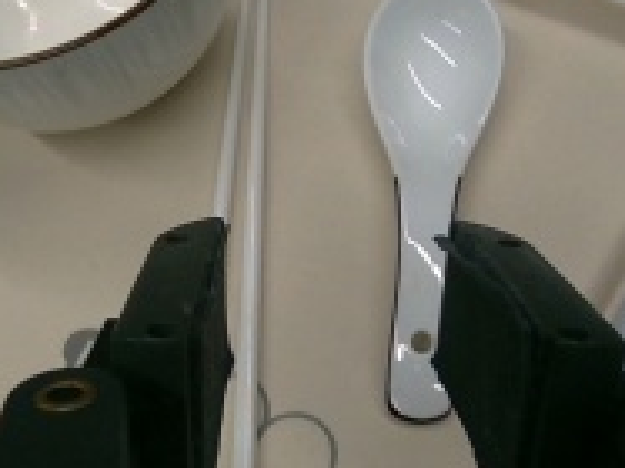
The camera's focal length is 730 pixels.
Operator: The chopsticks at (255, 192): more than 0.1m from the lens or not? True or false?
Robot: true
Operator: At what distance from the camera does the spot at (382, 419) appear? Answer in a sentence.
Robot: From the look of it, the spot at (382, 419) is 0.195m from the camera.
Operator: So which is further, the spot at (399, 452) or the spoon at (422, 138)? Answer in a sentence.
Robot: Of the spot at (399, 452) and the spoon at (422, 138), the one farther from the camera is the spoon at (422, 138).
Operator: If you measured straight from the spoon at (422, 138) to the chopsticks at (255, 192) with a ruler, what would you get? Answer in a sentence.
Robot: Measured point to point, the spoon at (422, 138) and the chopsticks at (255, 192) are 0.054m apart.
